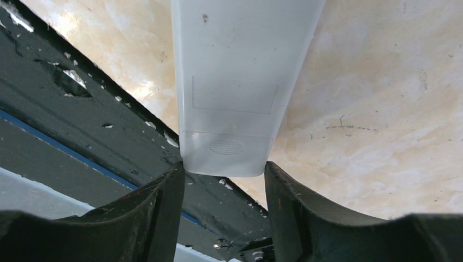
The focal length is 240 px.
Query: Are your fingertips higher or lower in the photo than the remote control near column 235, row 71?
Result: In the photo, the fingertips appear lower than the remote control near column 235, row 71.
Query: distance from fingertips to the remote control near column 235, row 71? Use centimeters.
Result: It measures 6.9 centimeters.
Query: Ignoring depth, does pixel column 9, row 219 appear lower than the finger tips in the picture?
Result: Yes.
